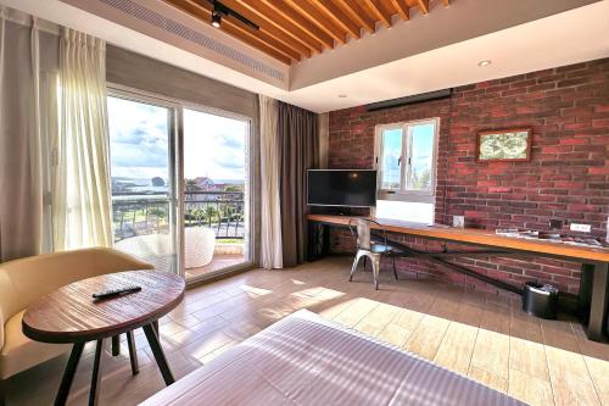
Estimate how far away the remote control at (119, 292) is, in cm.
139.5
